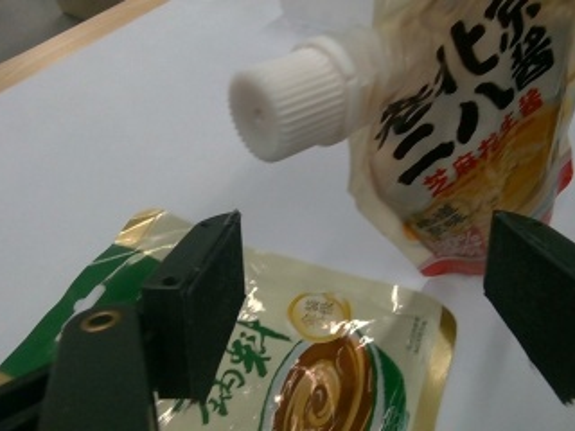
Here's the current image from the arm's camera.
> How far does the camera sit from the green sachet at 320,378?
The depth is 159 millimeters.
